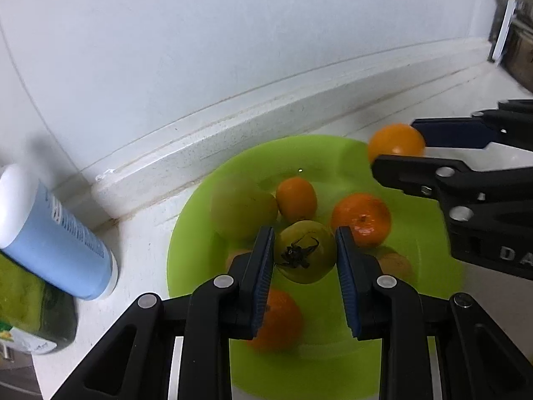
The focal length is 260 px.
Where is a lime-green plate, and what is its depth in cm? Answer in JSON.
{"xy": [198, 218], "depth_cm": 19.0}
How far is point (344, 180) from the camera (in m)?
0.225
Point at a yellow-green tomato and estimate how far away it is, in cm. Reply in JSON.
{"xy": [305, 252], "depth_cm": 10.1}
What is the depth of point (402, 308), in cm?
6.3
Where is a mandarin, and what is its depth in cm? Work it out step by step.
Location: (361, 218)
Endpoints: (338, 201), (388, 235)
Size in pixels = √((388 − 338)² + (235 − 201)²) = 60 px
Actual size ≈ 4.2 cm
Distance = focal length × actual size ÷ size in pixels = 260 × 4.2 ÷ 60 = 18.2 cm
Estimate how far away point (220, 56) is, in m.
0.189
